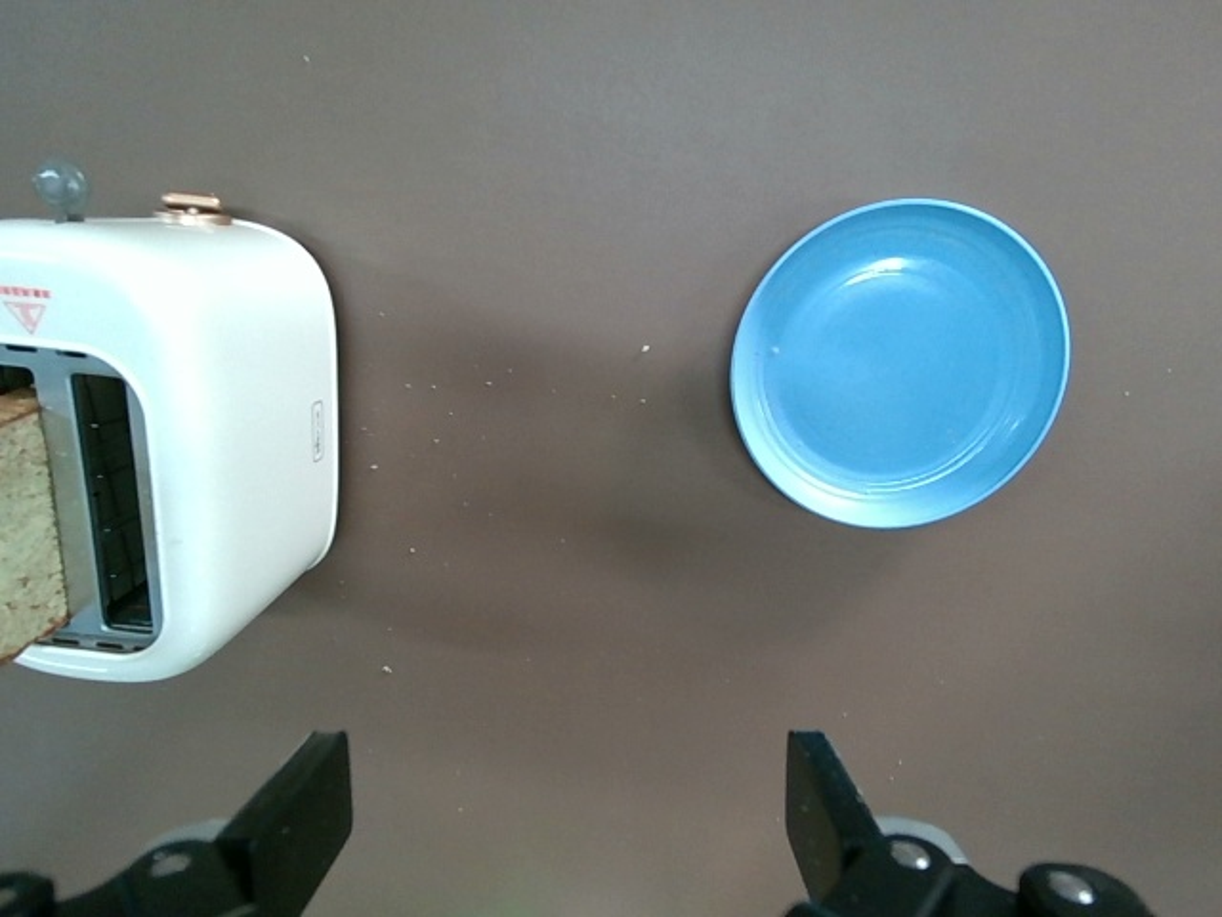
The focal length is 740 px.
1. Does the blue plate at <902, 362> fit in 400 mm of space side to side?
Yes.
